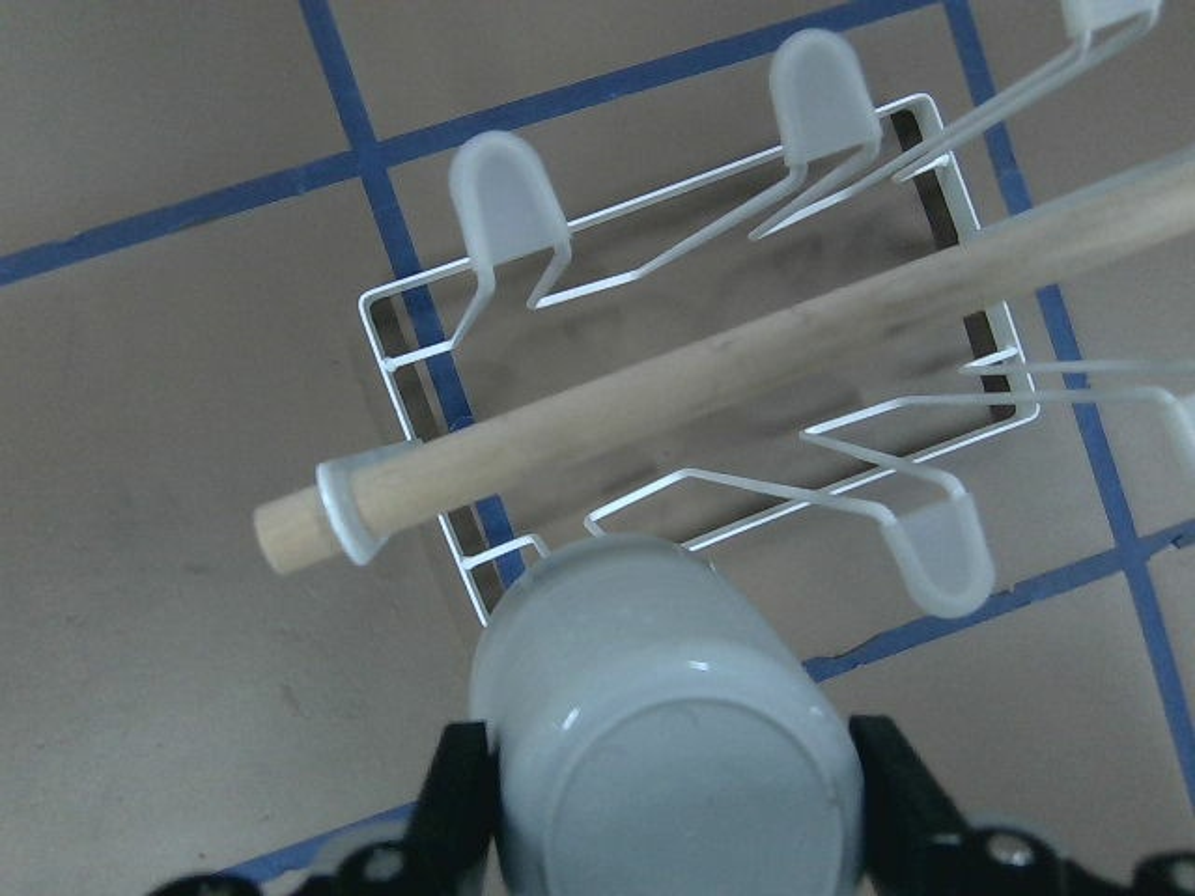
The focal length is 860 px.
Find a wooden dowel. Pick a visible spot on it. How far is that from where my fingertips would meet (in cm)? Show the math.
Where the fingertips would meet: pixel (666, 767), depth ~ 16.0 cm
Wooden dowel: pixel (1139, 210), depth ~ 16.2 cm
Ahead = object depth - fingertip depth = 16.2 - 16.0 = 0.2 cm
Right of the fingertips ~ 9.0 cm
Down from the fingertips ~ -10.4 cm
Straight-line distance = sqrt(ahead**2 + right**2 + down**2) = sqrt(0.2**2 + 9.0**2 + (-10.4)**2) = 13.8 cm
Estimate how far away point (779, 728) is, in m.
0.14
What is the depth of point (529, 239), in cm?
17.2
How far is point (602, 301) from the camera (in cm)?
33.0
